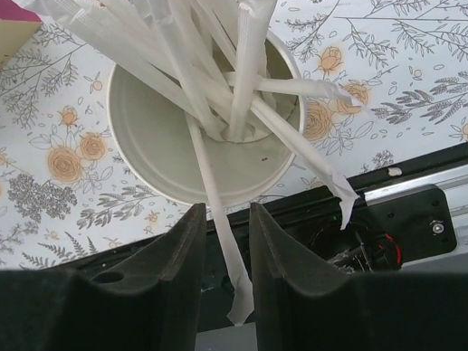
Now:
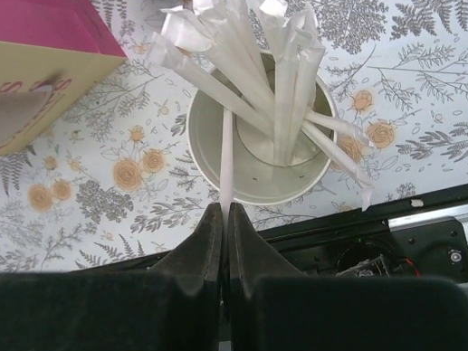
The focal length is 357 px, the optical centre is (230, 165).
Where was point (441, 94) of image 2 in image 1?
[420, 46]
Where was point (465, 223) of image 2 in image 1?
[447, 191]
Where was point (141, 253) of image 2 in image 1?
[93, 250]
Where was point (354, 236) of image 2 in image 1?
[328, 214]
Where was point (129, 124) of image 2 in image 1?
[58, 105]
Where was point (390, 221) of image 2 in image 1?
[367, 194]
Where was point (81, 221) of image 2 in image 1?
[18, 221]
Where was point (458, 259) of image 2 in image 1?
[440, 230]
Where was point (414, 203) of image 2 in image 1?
[391, 172]
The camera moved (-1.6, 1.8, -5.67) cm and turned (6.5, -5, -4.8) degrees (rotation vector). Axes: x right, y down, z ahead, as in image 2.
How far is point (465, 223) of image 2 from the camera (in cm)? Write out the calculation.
In image 1: (447, 191)
Lens distortion: small
Corrected for the turn = (447, 191) rotated by (-6.5, 5, 4.8) degrees = (492, 256)
Shift in y = 256 - 223 = 33 px
Pixels from centre = 256 - 165 = 91 px
Depth = (focal length × move down - pixels from centre × move ahead) / shift = (357 × 1.8 - 91 × (-5.67)) / 33 = (642.6 - (-515.97)) / 33 = 1158.57 / 33 = 35.1 cm
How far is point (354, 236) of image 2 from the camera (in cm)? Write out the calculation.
In image 1: (328, 214)
Lens distortion: small
Corrected for the turn = (328, 214) rotated by (-6.5, 5, 4.8) degrees = (359, 268)
Shift in y = 268 - 236 = 32 px
Pixels from centre = 268 - 165 = 103 px
Depth = (focal length × move down - pixels from centre × move ahead) / shift = (357 × 1.8 - 103 × (-5.67)) / 32 = (642.6 - (-584.01)) / 32 = 1226.61 / 32 = 38.3 cm
